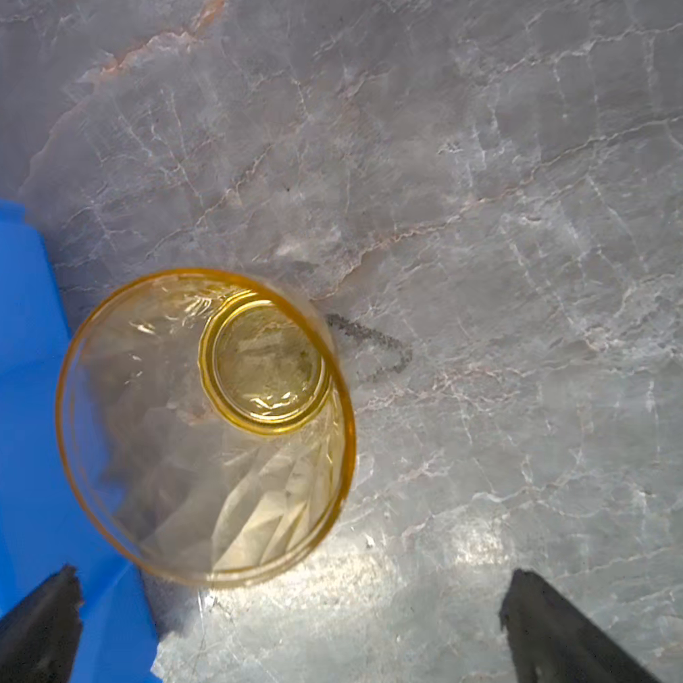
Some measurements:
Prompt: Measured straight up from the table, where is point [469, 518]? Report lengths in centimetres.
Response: 0.0

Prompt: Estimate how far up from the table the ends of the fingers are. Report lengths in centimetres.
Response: 11.7

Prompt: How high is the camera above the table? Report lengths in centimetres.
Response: 20.0

